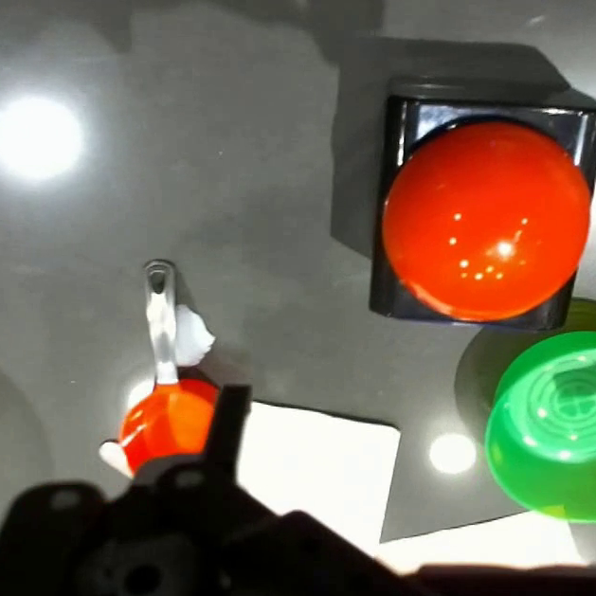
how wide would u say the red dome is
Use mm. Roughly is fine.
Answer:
roughly 86 millimeters
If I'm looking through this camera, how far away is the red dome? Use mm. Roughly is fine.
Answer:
It's 279 millimeters away.
